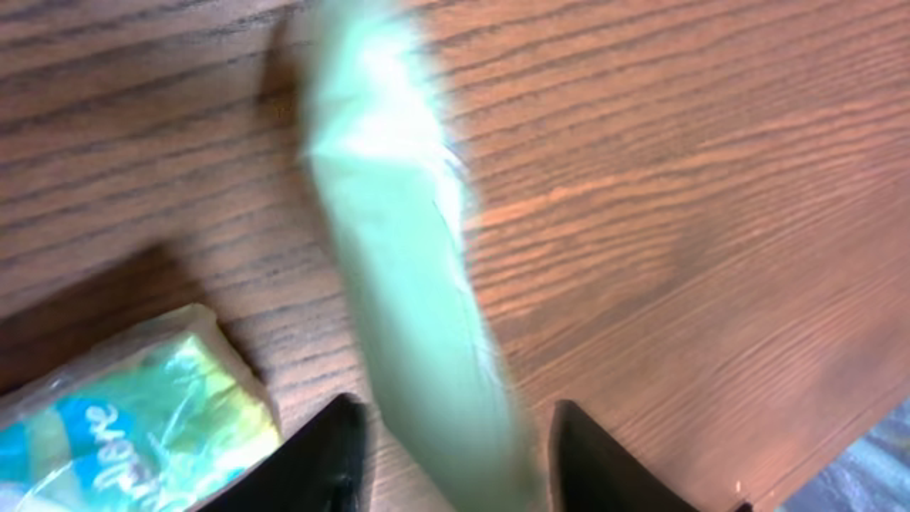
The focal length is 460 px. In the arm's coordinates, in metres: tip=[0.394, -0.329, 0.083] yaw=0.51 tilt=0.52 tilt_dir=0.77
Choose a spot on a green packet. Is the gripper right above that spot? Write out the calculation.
Green packet: pixel (140, 427)
Going straight down, the gripper lands at: (341, 284)
Error right in the picture ≈ -0.062 m
Error up in the picture ≈ -0.018 m
Picture right, in the arm's axes = (cos(yaw), sin(yaw)) = (cos(0.51), sin(0.51)) = (0.873, 0.488)
Picture up, in the arm's axes = (-sin(yaw), cos(yaw)) = (-0.488, 0.873)
Move = error right * picture right + error up * picture up = -0.062 * (0.873, 0.488) + (-0.018) * (-0.488, 0.873) = (-0.045, -0.046) m
Goal = tip + move = (0.394, -0.329) + (-0.045, -0.046) = (0.349, -0.375) m
Length of the move = sqrt((-0.045)^2 + (-0.046)^2) = 0.064 m
Lined up (within 0.02 m)? 0.064 >= 0.02, so no
